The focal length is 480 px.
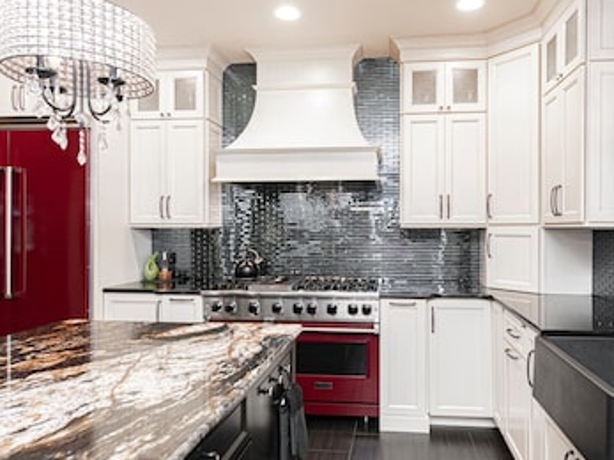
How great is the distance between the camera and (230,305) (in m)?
3.48

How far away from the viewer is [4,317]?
3701mm

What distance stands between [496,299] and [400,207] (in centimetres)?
97

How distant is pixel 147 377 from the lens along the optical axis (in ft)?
4.80

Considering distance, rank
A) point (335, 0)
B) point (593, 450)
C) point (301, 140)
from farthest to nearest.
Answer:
point (301, 140), point (335, 0), point (593, 450)

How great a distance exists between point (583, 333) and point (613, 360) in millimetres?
168

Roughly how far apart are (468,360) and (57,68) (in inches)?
110

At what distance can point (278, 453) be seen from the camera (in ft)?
6.30

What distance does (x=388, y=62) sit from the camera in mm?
3862

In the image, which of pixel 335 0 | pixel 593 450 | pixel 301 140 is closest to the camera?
pixel 593 450

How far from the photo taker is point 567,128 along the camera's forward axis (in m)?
2.59

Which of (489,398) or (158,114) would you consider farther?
(158,114)

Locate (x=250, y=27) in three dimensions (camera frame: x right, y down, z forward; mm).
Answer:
(-372, -1389, 3364)

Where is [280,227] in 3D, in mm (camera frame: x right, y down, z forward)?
(-201, -22, 4032)

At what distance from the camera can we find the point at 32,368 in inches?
62.6

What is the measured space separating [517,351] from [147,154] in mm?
2945

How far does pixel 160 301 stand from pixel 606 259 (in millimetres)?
2968

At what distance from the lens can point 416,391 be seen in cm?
324

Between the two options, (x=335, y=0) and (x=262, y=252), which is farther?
(x=262, y=252)

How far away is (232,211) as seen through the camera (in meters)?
4.11

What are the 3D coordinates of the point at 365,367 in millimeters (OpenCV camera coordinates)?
(410, 931, 3270)

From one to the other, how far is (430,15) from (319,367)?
96.4 inches
